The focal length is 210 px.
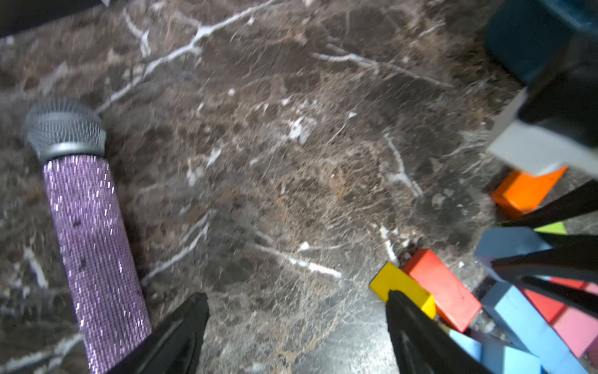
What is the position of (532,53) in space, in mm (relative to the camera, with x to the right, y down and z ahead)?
(252, -126, 220)

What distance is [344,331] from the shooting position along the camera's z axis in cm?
18.2

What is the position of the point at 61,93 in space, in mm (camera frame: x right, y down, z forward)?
(-248, -87, 223)

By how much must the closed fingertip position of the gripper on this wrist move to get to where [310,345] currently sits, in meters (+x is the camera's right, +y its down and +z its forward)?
(0.014, 0.081, 0.083)

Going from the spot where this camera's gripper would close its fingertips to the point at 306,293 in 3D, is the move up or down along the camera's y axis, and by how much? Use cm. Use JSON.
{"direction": "down", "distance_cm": 4.4}

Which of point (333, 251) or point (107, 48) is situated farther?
point (107, 48)

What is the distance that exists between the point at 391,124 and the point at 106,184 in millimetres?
278

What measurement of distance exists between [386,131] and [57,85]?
359mm

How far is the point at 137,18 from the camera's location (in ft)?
0.820

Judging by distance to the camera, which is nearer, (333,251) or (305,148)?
(333,251)

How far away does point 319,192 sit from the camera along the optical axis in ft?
0.690

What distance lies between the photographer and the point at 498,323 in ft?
0.609

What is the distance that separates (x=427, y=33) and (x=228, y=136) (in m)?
0.274

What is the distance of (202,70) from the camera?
0.237m

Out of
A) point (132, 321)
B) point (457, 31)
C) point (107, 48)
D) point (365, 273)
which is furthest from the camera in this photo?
point (457, 31)

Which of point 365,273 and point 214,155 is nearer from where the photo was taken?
point 365,273

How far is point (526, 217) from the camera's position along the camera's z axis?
15.6cm

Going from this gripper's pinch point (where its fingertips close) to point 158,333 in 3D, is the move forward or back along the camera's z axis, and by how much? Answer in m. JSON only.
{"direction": "back", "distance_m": 0.026}

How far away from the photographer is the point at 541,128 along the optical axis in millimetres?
89

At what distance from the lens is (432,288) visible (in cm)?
18.0

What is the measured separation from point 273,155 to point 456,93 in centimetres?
22.5

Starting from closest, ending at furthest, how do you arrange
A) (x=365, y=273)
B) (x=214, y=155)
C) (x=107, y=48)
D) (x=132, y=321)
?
(x=132, y=321) → (x=365, y=273) → (x=214, y=155) → (x=107, y=48)

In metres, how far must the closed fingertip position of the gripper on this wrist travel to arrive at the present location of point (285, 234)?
0.104

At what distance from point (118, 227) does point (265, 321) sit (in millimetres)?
143

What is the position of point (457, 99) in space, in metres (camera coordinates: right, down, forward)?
(0.189, -0.088, 0.243)

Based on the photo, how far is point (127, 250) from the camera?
6.82 inches

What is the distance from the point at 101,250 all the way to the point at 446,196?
1.008ft
